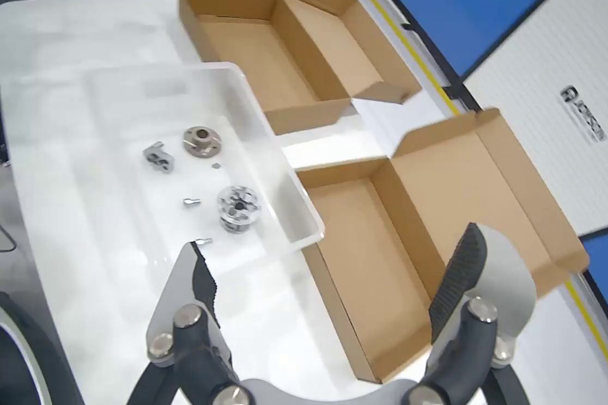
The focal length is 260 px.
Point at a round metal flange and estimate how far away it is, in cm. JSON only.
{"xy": [202, 142], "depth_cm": 39.4}
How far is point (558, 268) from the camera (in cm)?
45.3
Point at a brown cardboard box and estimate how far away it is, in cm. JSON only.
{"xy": [395, 218], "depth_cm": 50.8}
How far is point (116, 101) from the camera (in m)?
0.350
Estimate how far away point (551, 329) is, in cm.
140.3
